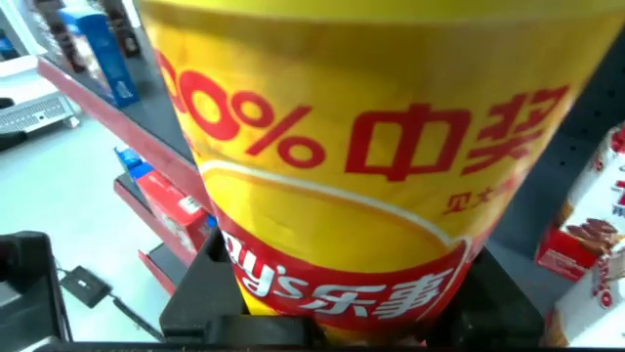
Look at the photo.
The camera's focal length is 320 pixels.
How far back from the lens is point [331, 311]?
about 6.4 centimetres
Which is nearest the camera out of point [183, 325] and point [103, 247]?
point [183, 325]
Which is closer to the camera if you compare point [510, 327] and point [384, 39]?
point [384, 39]
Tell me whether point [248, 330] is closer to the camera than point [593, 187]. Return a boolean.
true
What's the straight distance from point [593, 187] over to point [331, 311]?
about 22.3 centimetres
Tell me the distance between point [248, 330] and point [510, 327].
about 5.7 centimetres
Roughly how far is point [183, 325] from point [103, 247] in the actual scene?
about 151.5 centimetres
